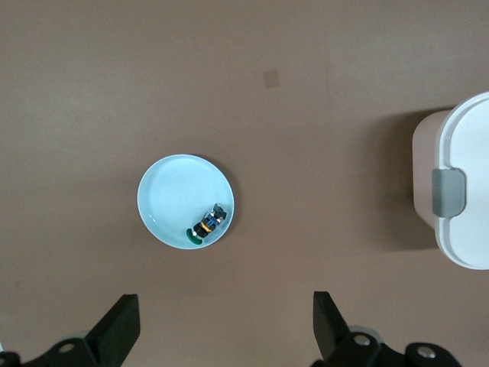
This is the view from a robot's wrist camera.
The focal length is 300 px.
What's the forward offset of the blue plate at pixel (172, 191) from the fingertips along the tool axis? Approx. 16.0 inches.
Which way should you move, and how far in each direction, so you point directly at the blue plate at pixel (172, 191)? 5.3 inches to the left and 0.7 inches up.
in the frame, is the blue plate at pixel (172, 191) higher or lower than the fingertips Higher.
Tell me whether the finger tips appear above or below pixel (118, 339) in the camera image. Above.
